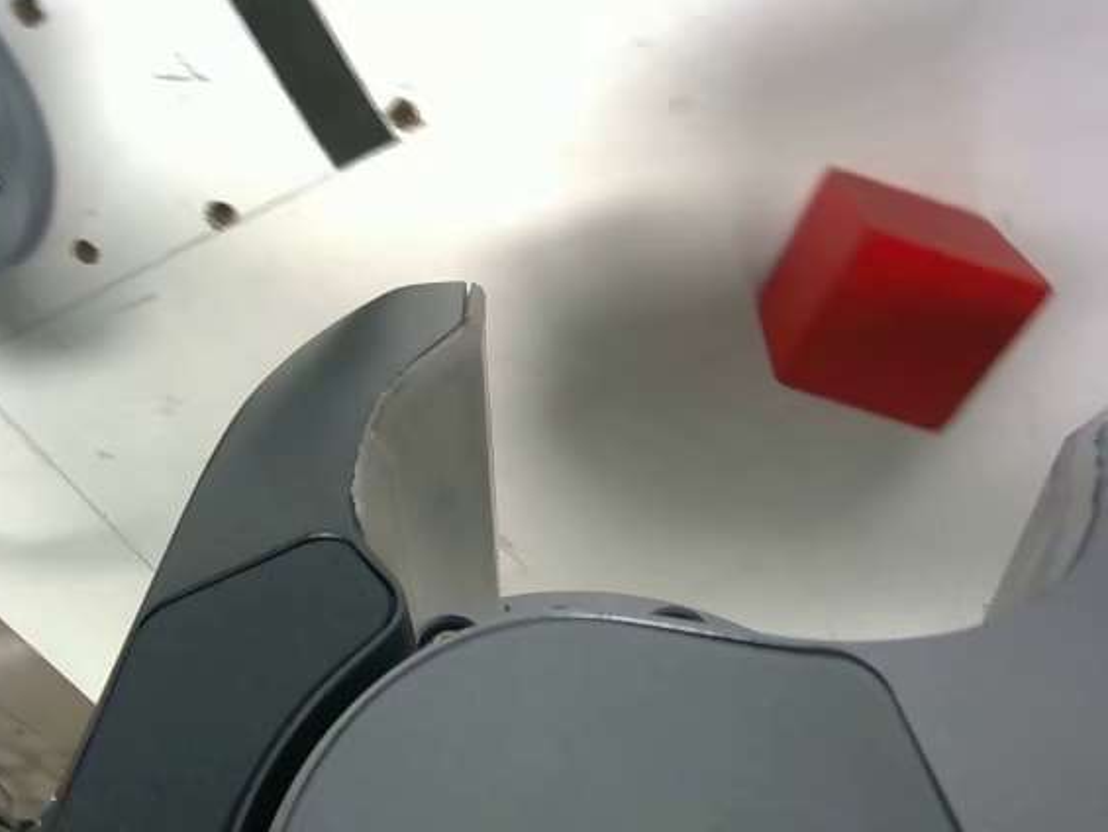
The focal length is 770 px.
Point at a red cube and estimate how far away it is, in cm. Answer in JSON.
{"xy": [901, 299], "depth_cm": 15.6}
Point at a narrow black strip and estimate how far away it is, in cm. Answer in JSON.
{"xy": [287, 26], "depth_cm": 18.9}
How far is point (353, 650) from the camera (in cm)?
6.4
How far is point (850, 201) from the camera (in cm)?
16.4
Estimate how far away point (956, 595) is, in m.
0.251
